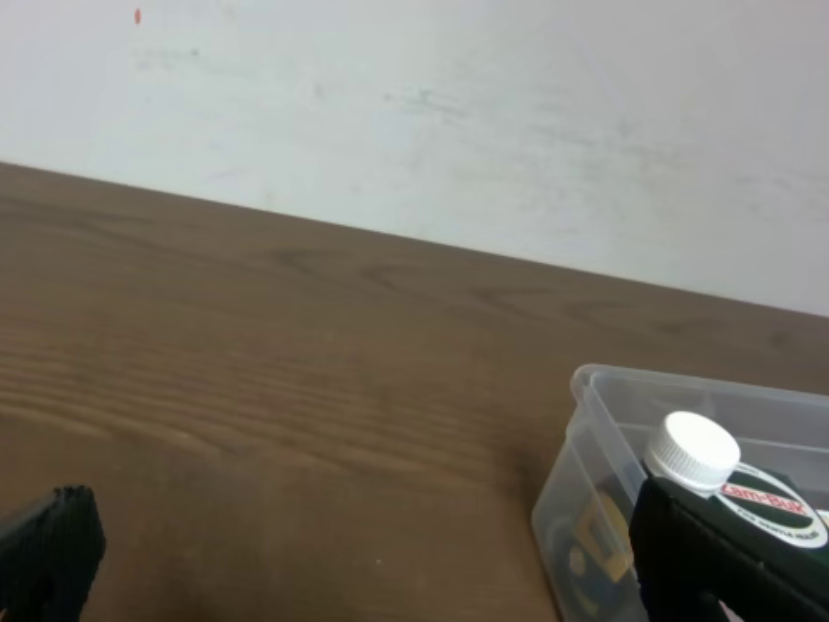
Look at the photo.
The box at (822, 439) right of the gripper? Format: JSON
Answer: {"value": true}
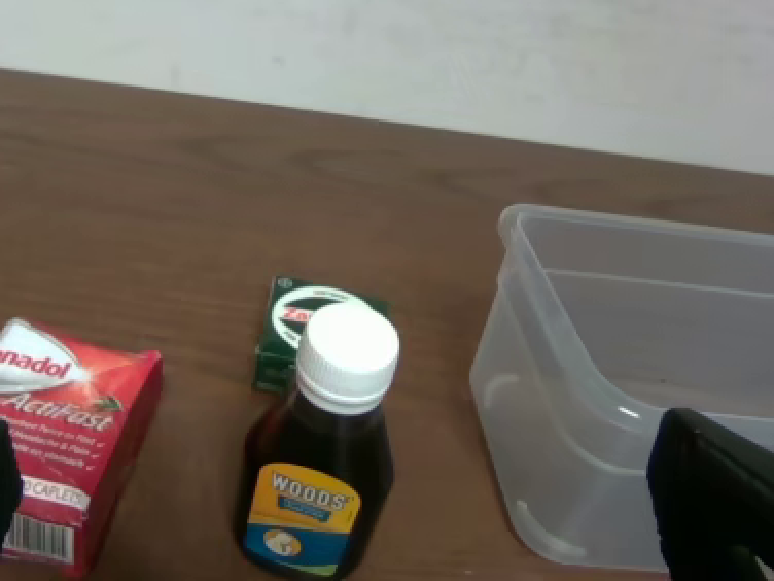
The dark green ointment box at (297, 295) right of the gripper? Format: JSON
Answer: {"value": false}
